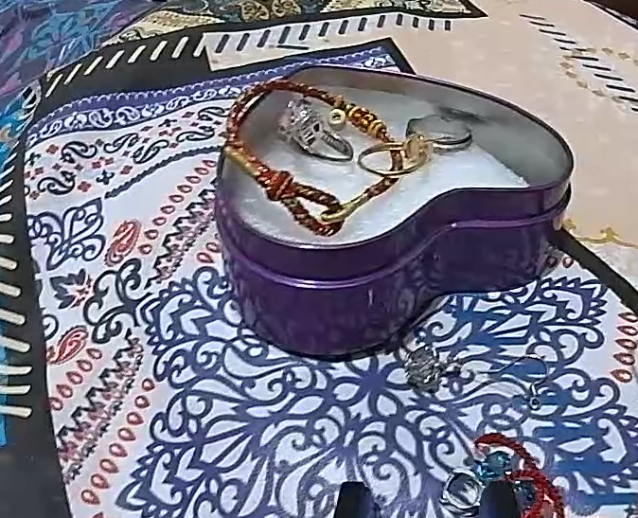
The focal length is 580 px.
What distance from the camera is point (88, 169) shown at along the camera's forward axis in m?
0.213

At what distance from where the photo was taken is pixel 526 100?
0.796 ft

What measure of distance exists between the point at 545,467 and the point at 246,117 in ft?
0.414

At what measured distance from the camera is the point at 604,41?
288 millimetres

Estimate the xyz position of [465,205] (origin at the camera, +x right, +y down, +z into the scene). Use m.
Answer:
(0.036, -0.014, 0.141)

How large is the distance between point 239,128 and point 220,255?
0.038m

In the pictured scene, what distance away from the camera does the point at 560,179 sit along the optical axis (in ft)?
0.482

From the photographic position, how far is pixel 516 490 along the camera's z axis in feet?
0.388

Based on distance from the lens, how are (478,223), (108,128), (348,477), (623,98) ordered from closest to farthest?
1. (348,477)
2. (478,223)
3. (108,128)
4. (623,98)

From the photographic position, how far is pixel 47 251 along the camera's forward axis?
190 mm

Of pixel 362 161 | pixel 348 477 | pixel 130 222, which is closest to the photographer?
pixel 348 477

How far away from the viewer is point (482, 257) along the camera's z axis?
0.152 metres

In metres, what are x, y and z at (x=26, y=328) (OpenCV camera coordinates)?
(-0.096, 0.018, 0.172)

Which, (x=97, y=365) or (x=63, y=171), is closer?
(x=97, y=365)

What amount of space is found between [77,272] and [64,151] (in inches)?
2.17

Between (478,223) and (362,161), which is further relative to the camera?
(362,161)

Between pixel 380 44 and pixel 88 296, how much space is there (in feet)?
0.576

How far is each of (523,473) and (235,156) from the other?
0.107 metres

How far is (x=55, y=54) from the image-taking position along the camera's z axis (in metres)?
0.416

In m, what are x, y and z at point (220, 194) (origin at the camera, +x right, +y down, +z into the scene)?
(-0.025, -0.016, 0.145)

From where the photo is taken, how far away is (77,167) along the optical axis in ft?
0.693

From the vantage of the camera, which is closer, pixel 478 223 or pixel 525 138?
pixel 478 223

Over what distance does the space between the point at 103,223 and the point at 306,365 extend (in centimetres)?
9.8
